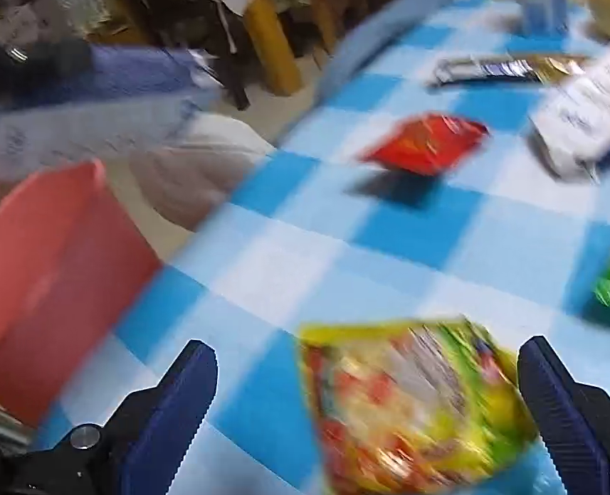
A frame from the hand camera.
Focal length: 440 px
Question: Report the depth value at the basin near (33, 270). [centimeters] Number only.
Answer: 36.1

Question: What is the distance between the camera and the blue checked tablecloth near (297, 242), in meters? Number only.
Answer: 0.240

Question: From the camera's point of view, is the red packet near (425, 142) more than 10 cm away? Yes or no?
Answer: yes

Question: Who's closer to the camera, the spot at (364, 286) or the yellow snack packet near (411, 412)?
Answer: yellow snack packet near (411, 412)

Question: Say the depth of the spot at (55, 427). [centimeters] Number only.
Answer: 21.0

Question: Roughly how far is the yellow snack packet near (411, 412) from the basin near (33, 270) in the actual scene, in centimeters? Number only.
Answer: 37.7

